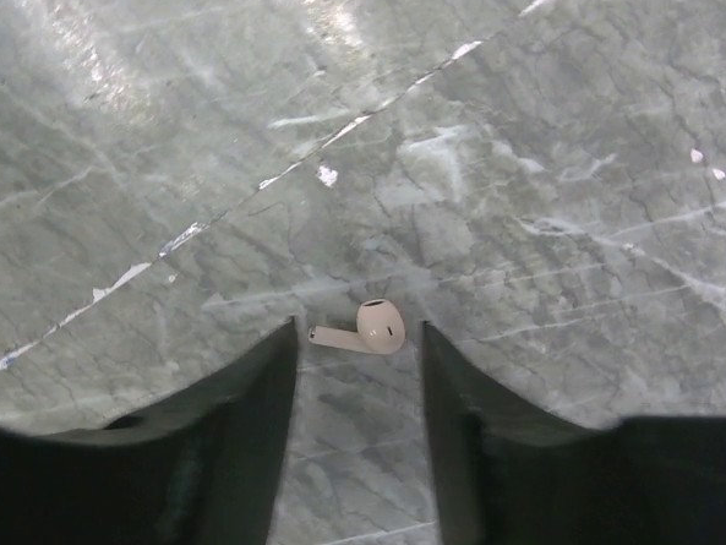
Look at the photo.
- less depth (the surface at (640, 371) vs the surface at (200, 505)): the surface at (200, 505)
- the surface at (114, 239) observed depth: 156 mm
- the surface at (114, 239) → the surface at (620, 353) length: 179 mm
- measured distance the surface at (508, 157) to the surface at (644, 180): 47 mm
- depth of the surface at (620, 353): 173 mm
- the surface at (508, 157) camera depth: 154 mm
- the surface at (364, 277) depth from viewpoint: 162 mm
